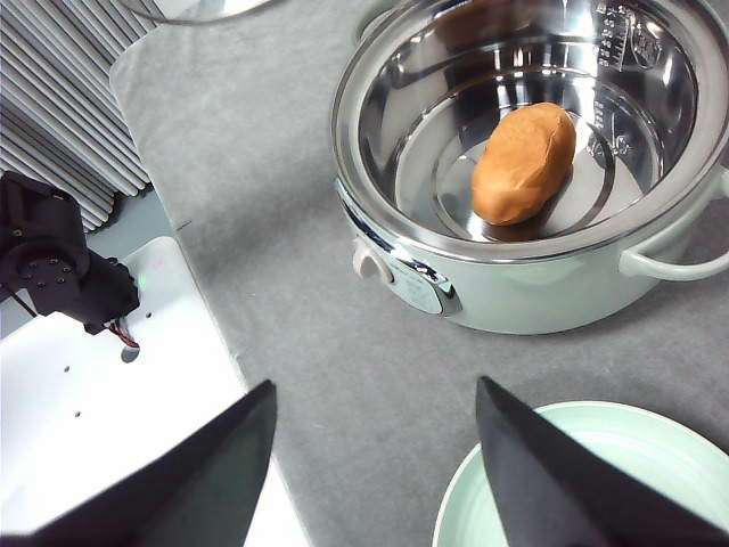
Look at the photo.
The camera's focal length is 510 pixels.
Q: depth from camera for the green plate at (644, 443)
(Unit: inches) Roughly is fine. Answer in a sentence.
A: The depth of the green plate at (644, 443) is 13 in.
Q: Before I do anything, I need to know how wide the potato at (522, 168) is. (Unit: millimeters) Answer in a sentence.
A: Measured across, the potato at (522, 168) comes to 57 mm.
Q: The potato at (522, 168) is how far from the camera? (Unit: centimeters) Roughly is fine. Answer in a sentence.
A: The depth of the potato at (522, 168) is 33 cm.
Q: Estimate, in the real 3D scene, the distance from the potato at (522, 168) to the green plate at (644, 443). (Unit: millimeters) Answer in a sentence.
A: The vector from the potato at (522, 168) to the green plate at (644, 443) has a length of 190 mm.
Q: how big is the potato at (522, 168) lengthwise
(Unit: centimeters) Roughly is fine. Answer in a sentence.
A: The longest measurement of the potato at (522, 168) is around 9 cm.
